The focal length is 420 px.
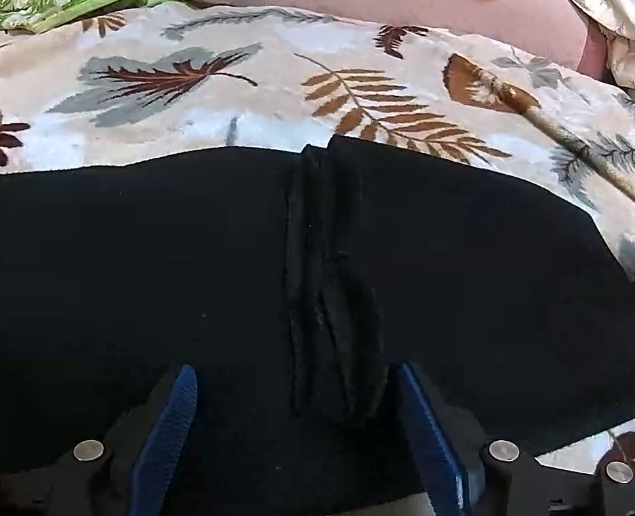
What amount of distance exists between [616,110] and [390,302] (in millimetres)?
561

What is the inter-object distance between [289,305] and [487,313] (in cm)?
7.4

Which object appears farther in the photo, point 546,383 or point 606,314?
point 606,314

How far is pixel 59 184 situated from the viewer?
0.14 m

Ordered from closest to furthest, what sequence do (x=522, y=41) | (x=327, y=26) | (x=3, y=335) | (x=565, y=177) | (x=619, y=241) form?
(x=3, y=335) → (x=619, y=241) → (x=565, y=177) → (x=327, y=26) → (x=522, y=41)

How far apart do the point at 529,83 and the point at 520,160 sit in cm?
21.7

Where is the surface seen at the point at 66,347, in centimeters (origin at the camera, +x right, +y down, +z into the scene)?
(-7.6, 2.7, 10.8)

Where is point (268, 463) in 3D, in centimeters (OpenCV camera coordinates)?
(-1.3, 5.8, 10.8)

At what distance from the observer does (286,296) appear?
13.7 centimetres

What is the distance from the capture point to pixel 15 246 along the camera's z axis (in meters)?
0.12

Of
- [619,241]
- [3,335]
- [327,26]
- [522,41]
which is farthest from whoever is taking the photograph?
[522,41]

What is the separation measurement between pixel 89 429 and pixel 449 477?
0.311 ft

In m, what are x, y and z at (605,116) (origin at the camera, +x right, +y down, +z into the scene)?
(0.375, -0.183, 0.423)

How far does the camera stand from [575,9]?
506 millimetres

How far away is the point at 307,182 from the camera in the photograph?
0.541 feet

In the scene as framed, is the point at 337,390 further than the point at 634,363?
No

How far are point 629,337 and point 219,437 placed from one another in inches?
7.47

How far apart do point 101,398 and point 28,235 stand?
2.69 inches

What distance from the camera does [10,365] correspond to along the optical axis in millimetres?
100

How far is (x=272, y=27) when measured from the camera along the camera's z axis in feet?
1.22

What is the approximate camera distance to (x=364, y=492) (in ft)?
0.36

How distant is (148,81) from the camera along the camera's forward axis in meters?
0.27

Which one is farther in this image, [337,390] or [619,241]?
[619,241]
